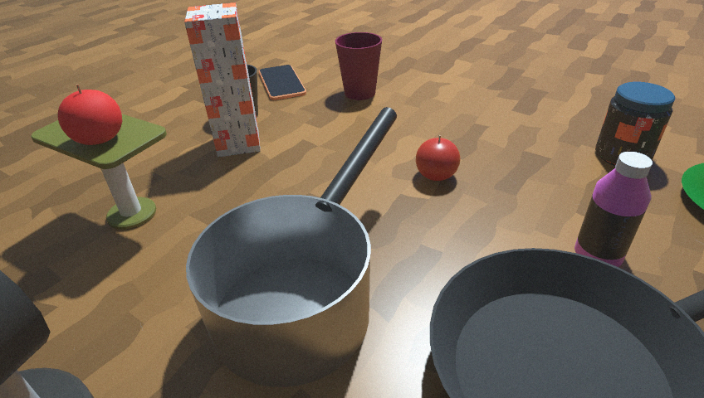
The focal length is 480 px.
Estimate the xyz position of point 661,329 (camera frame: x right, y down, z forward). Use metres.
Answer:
(0.289, 0.122, 0.444)

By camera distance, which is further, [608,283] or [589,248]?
[589,248]

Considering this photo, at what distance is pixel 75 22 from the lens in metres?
1.337

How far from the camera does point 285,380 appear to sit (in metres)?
0.429

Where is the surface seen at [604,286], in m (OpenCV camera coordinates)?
(0.257, 0.089, 0.483)

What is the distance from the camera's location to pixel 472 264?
1.600ft

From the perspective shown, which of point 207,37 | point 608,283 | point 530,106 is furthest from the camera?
point 530,106

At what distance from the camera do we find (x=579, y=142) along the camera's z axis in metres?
0.750

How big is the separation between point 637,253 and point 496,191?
0.183 m

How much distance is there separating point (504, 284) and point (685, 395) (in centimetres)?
17.5

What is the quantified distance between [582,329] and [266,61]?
2.768 ft

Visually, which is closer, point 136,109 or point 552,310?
point 552,310

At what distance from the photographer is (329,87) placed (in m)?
0.942

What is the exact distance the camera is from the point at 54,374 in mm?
416

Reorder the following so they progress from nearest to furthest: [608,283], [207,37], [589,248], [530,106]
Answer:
[608,283], [589,248], [207,37], [530,106]

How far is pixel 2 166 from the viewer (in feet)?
2.473

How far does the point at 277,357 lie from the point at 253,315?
0.331ft

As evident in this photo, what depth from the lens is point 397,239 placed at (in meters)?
0.588

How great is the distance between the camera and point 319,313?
0.385 metres

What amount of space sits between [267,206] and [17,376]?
256mm

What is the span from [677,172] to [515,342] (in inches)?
16.27

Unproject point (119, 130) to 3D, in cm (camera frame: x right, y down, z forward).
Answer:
(-27.6, -8.1, 56.5)

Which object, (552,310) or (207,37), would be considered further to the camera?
(207,37)
